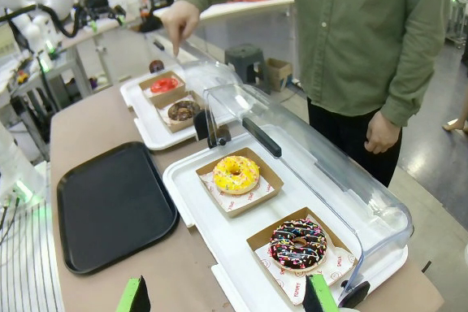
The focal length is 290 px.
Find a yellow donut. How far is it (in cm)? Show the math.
Position in the image: (236, 173)
Edges: (214, 175), (259, 175)
Span in the image = 259 − 214 = 45 px
Actual span ≈ 9.2 cm
Depth = focal length × actual span / span in the image = 290 × 9.2 / 45 = 59.3 cm
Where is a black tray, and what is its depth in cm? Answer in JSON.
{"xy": [117, 210], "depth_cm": 60.3}
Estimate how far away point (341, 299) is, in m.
0.39
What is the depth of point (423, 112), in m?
2.16
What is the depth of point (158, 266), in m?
0.50
